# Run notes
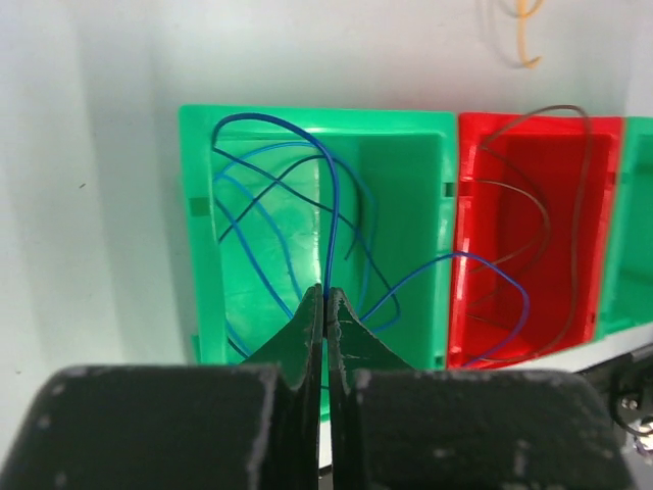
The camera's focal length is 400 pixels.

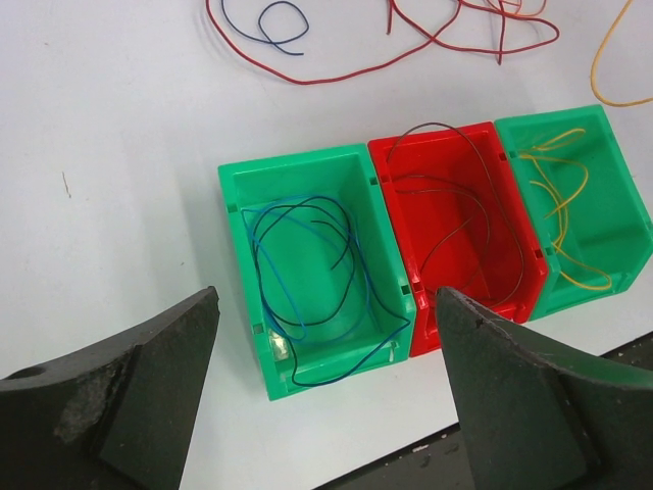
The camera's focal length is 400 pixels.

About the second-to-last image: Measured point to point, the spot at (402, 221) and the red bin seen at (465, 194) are 4.0 cm apart.
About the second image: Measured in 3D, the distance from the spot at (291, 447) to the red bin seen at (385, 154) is 25.9 cm.
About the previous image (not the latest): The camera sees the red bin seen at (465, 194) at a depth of 19.1 cm.
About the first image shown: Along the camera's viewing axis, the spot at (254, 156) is 22.2 cm out.
